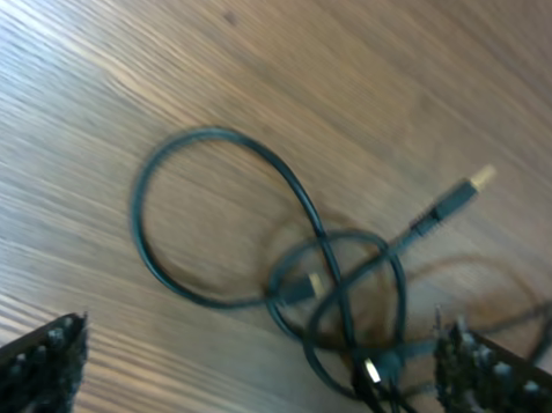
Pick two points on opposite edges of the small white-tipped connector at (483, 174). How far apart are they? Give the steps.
Physical size: about 2.0 cm
Edge pixels: (473, 186), (492, 166)
Apparent size = sqrt((492 - 473)^2 + (186 - 166)^2) = 28 px
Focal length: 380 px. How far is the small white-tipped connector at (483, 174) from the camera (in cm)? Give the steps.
Distance from the camera = focal length * physical size / apparent size = 380 * 2.0 / 28 = 27.1 cm
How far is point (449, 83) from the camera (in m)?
0.242
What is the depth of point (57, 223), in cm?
19.5
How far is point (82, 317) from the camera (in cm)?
20.8
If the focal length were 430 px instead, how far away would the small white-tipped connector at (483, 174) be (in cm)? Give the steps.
Distance from the camera = focal length * physical size / apparent size = 430 * 2.0 / 28 = 30.7 cm
